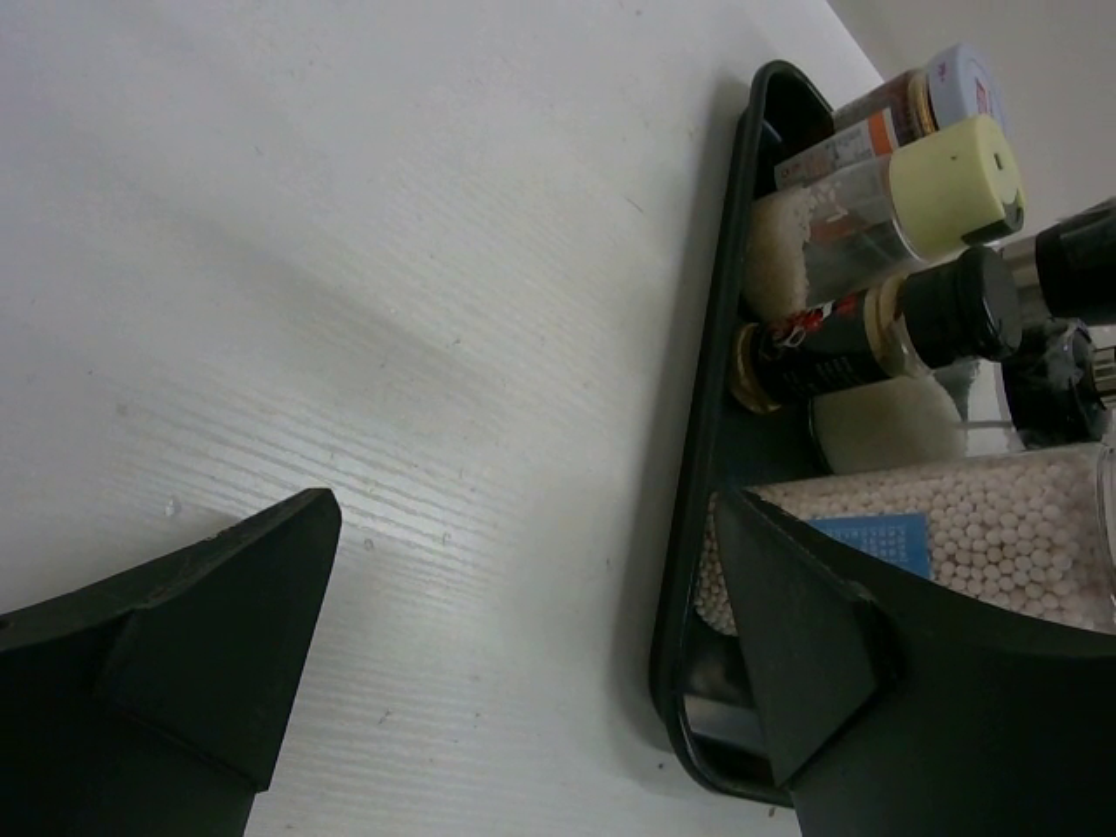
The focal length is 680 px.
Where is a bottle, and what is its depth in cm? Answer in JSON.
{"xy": [932, 318], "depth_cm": 23.4}
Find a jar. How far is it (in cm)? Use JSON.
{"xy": [1008, 530], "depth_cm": 18.1}
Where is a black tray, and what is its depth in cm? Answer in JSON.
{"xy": [734, 445], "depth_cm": 29.8}
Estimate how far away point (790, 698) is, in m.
0.104
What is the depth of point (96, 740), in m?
0.072
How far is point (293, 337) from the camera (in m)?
0.182
